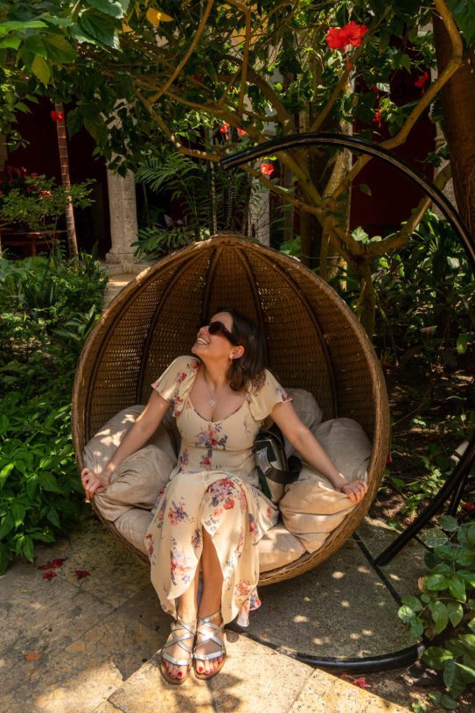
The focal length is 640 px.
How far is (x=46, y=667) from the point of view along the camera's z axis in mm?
2220

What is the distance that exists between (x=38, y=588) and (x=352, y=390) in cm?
165

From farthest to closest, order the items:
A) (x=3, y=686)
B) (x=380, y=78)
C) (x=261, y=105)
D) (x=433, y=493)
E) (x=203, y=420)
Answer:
(x=261, y=105), (x=380, y=78), (x=433, y=493), (x=203, y=420), (x=3, y=686)

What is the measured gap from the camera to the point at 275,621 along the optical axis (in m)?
2.40

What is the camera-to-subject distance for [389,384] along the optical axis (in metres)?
4.51

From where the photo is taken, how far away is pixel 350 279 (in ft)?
13.3

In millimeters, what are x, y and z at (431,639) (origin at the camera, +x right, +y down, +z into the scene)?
(686, 1001, 2255)

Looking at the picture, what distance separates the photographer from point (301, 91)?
4122 mm

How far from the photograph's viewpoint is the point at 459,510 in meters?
3.03

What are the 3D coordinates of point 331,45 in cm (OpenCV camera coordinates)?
(39, -129, 272)

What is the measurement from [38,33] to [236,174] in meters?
4.10

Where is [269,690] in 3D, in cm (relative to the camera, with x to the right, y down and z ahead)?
(10, 103, 196)

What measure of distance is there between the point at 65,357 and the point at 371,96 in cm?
266

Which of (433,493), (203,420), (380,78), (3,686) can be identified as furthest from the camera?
(380,78)

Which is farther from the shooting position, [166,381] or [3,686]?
[166,381]

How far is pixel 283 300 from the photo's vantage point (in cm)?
327

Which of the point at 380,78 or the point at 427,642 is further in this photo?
the point at 380,78

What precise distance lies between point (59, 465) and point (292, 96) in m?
2.73

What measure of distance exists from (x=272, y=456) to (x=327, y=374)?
0.69m

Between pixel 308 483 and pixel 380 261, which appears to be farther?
pixel 380 261

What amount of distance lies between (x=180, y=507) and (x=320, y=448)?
66 cm

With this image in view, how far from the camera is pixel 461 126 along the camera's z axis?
3023 mm

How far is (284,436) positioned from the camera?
9.53 ft
